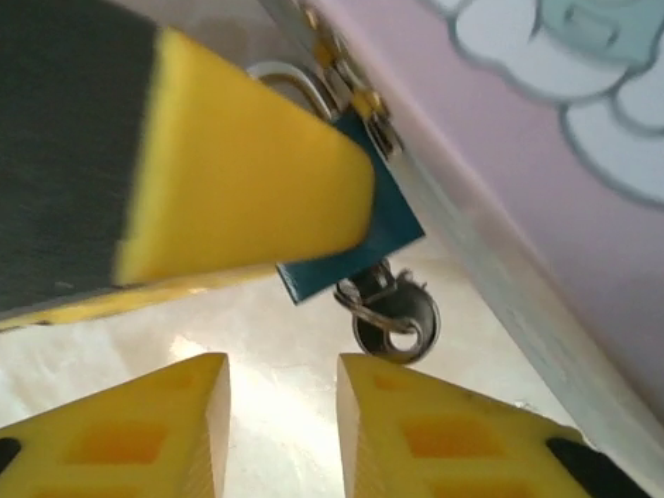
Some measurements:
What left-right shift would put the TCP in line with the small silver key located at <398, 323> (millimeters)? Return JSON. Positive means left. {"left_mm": -20}
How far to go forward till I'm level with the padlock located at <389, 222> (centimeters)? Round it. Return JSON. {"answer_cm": 1}
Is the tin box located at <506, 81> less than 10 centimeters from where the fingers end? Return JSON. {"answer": true}
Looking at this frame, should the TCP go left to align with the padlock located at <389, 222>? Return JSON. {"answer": false}
